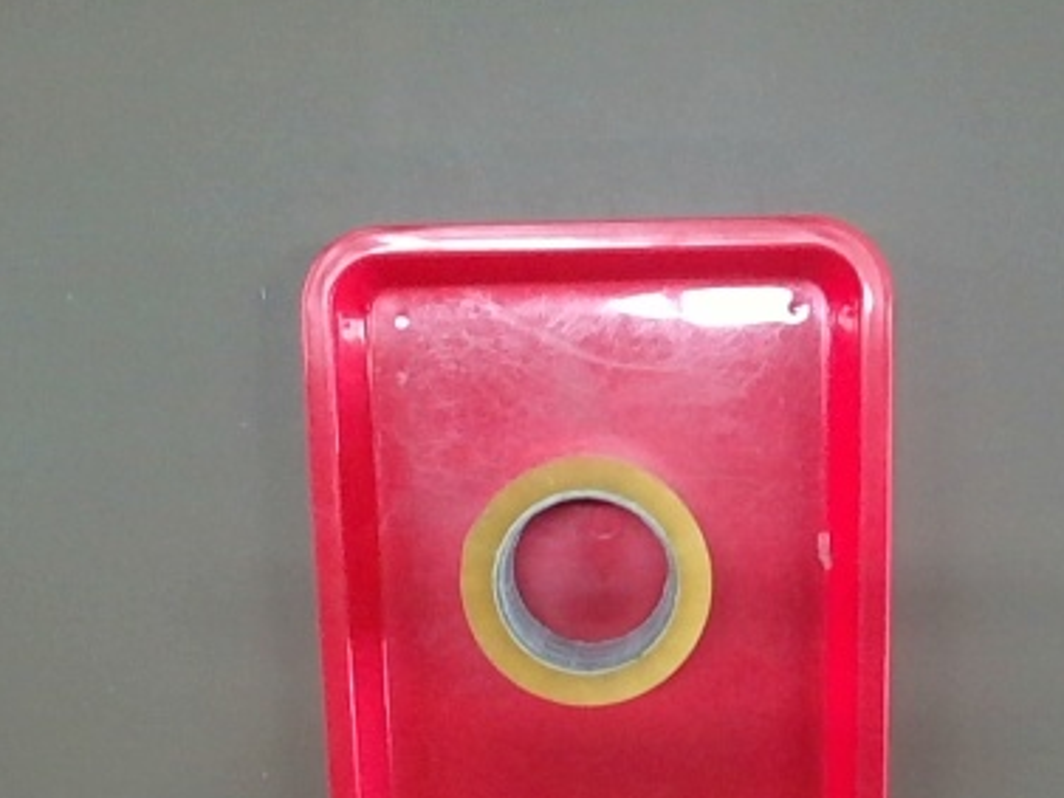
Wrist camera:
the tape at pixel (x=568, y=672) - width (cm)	11.0
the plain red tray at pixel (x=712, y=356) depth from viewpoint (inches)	20.4
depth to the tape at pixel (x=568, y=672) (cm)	49.2
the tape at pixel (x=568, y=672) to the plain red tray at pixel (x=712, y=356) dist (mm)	164
